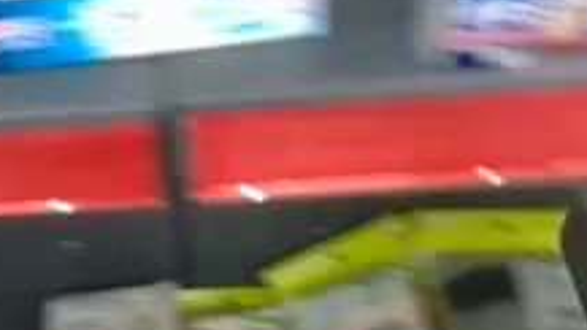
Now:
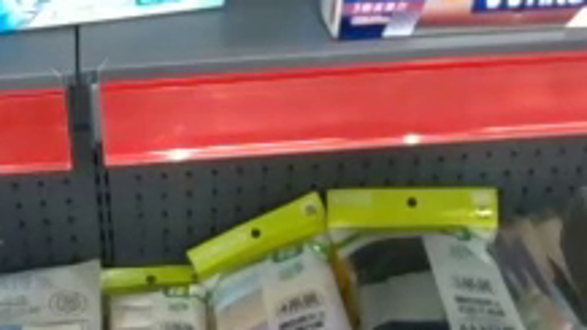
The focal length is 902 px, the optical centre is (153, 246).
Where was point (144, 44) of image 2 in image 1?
[234, 74]
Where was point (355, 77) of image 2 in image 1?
[458, 107]
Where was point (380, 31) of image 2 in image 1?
[487, 58]
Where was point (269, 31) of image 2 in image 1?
[365, 59]
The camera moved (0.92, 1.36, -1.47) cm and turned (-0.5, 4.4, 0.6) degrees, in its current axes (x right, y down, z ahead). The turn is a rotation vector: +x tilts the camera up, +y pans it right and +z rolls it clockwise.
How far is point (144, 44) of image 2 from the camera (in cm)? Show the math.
Same point in image 1: (234, 74)
Lens distortion: small
Without the rotation = (234, 74) rotated by (0.5, -4.4, -0.6) degrees = (163, 66)
Shift in y = 66 - 44 = 22 px
Pixels from centre = 66 - 246 = -180 px
Depth = (focal length * move down - pixels from centre * move ahead) / shift = (902 * 1.36 - (-180) * (-1.47)) / 22 = (1226.72 - 264.6) / 22 = 962.12 / 22 = 43.7 cm
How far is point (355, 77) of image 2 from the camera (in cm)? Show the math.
Same point in image 1: (458, 107)
Lens distortion: small
Without the rotation = (458, 107) rotated by (0.5, -4.4, -0.6) degrees = (382, 99)
Shift in x = 382 - 355 = 27 px
Pixels from centre = 382 - 153 = 229 px
Depth = (focal length * move right - pixels from centre * move ahead) / shift = (902 * 0.92 - 229 * (-1.47)) / 27 = (829.84 - (-336.63)) / 27 = 1166.47 / 27 = 43.2 cm
